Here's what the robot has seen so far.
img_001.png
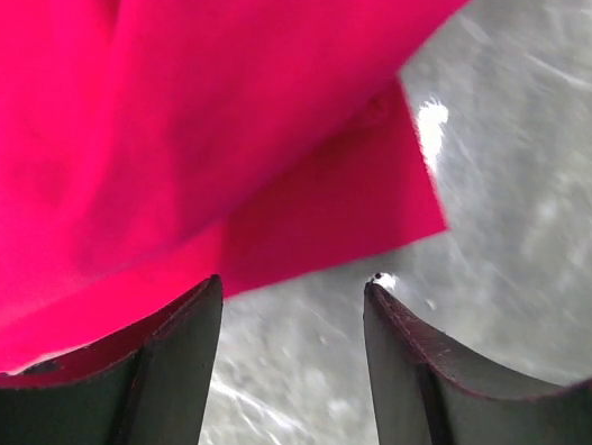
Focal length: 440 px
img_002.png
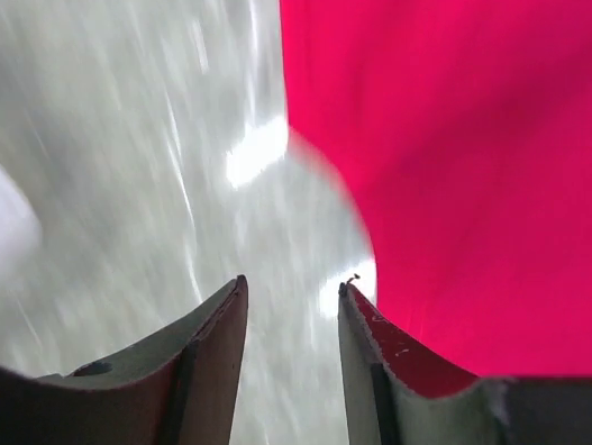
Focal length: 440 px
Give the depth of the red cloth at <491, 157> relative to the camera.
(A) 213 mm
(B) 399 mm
A
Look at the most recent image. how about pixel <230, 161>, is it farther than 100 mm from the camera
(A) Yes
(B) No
A
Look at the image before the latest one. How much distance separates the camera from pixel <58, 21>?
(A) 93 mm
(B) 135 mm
B
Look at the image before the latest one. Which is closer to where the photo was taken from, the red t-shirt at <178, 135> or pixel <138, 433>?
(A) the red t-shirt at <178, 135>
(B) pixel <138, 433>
B
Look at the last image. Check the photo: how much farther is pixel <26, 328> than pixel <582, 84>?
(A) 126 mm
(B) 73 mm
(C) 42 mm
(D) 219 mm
A
